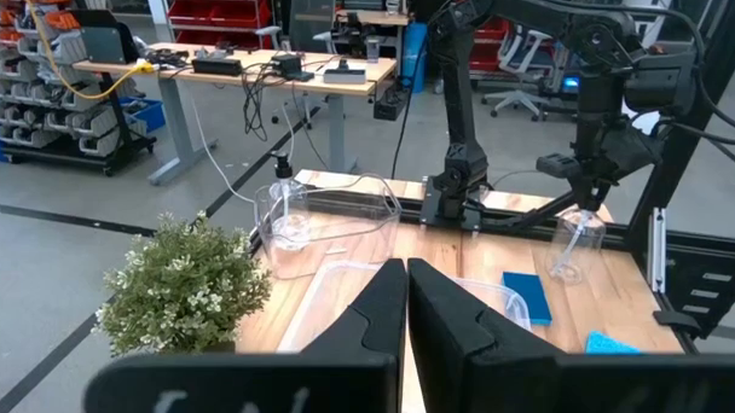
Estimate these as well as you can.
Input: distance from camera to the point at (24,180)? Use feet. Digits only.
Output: 8.8
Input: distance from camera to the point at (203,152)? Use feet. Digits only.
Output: 10.0
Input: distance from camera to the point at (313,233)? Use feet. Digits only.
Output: 2.7
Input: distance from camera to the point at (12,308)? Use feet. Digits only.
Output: 5.7
